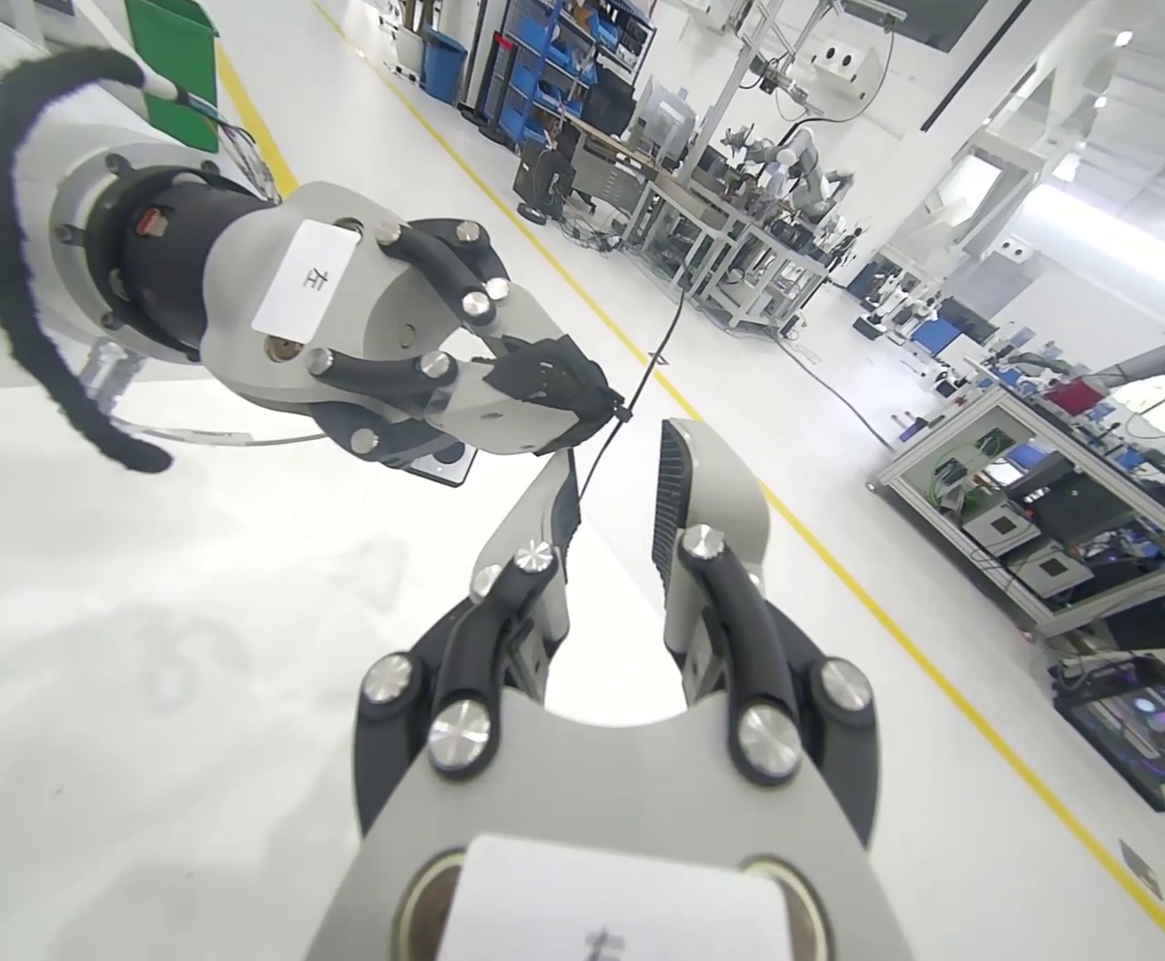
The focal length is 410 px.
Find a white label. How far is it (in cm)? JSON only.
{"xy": [528, 899], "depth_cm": 4.3}
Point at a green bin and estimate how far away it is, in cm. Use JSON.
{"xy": [176, 35], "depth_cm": 154.6}
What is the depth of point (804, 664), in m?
0.07
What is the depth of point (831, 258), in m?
4.10
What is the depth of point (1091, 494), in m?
2.30
